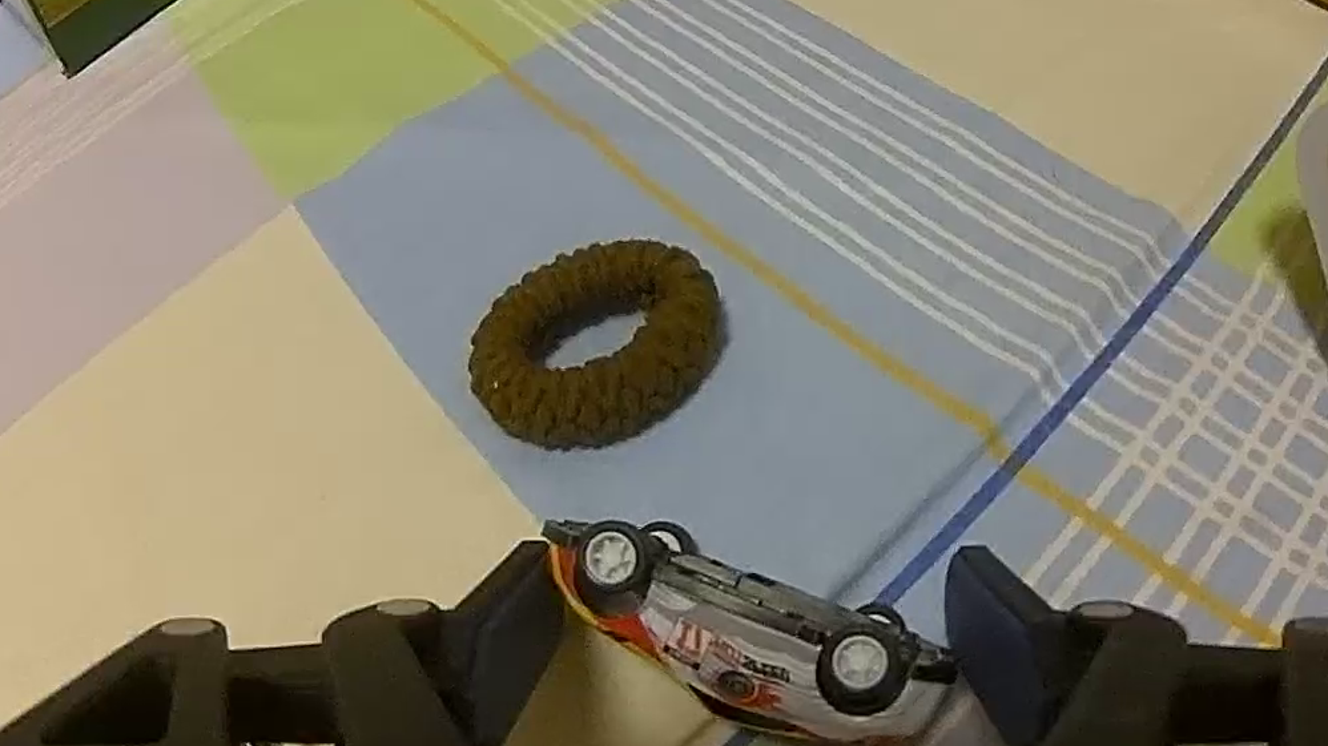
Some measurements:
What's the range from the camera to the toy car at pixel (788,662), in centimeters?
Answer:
It's 12.9 centimeters away.
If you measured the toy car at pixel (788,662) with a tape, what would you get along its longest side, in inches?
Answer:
Probably 2.3 inches.
